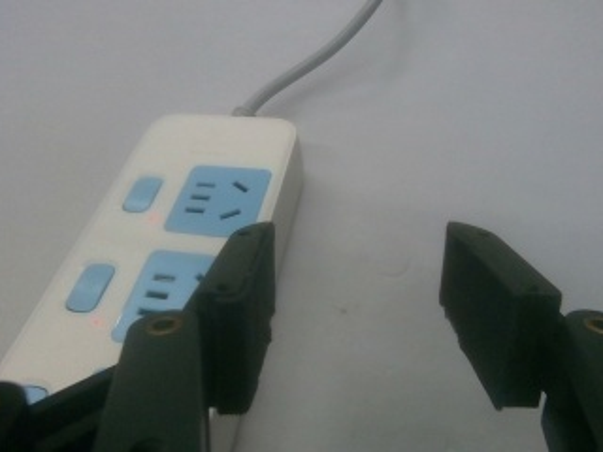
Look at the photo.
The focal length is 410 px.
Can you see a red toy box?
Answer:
no
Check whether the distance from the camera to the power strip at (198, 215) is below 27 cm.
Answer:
yes
